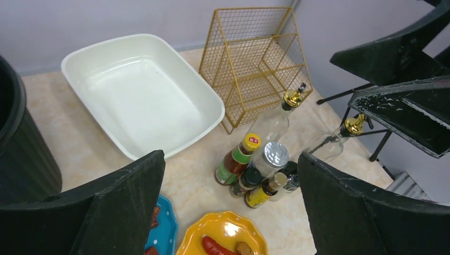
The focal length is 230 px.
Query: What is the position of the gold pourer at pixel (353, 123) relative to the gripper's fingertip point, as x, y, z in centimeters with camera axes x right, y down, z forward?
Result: [23.1, -2.7, 27.3]
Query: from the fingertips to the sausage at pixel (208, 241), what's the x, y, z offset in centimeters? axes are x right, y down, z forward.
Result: [-4.0, 20.8, 30.6]
